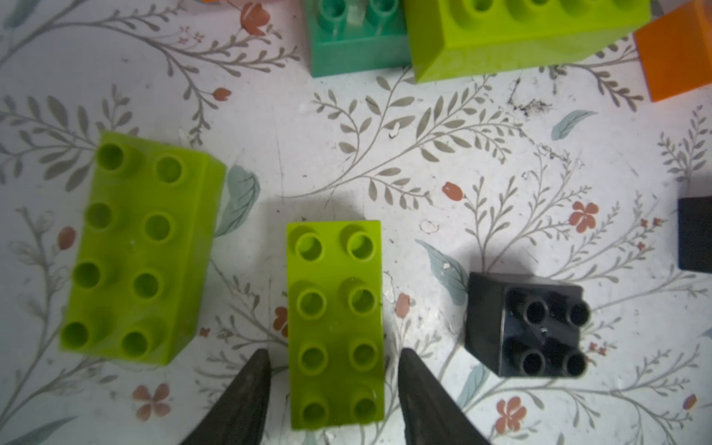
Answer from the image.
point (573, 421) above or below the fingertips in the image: below
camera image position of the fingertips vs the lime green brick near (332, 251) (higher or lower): lower
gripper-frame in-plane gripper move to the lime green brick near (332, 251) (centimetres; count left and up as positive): (0.2, 4.4)
